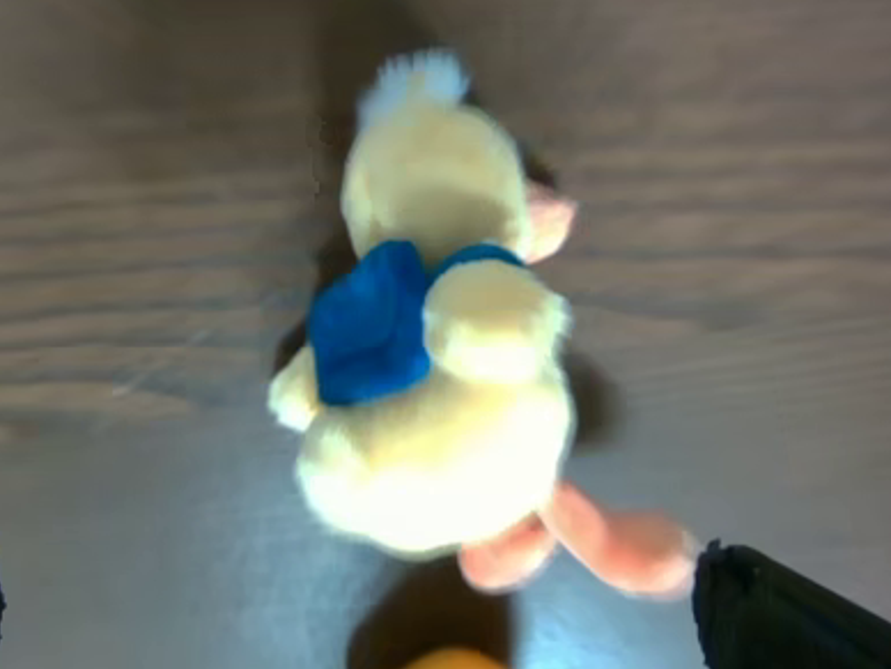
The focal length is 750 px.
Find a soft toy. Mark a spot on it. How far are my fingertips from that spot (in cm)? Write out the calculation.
Where the fingertips would meet: pixel (331, 585), depth ≈ 9.5 cm
Soft toy: pixel (421, 396), depth ≈ 17.8 cm
Forward = object depth − fingertip depth = 17.8 − 9.5 = 8.3 cm
Right of the fingertips ≈ 2.1 cm
Down from the fingertips ≈ -1.6 cm
Distance = √(forward² + right² + down²) = √(8.3² + 2.1² + (-1.6)²) = 8.7 cm
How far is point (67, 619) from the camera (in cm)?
24.5
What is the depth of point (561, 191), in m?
0.23
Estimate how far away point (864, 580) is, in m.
0.24
